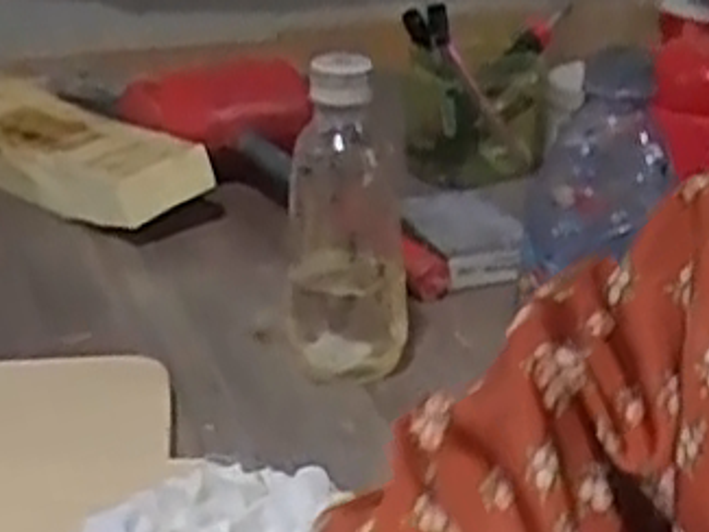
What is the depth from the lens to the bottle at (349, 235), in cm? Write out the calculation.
Edges: (349, 51), (349, 381)
Physical size across the line of sight ≈ 16.8 cm
Size in the image = 381 − 51 = 330 px
Focal length ≈ 1260 px
Depth = focal length × physical size / size in the image = 1260 × 16.8 / 330 = 64.1 cm
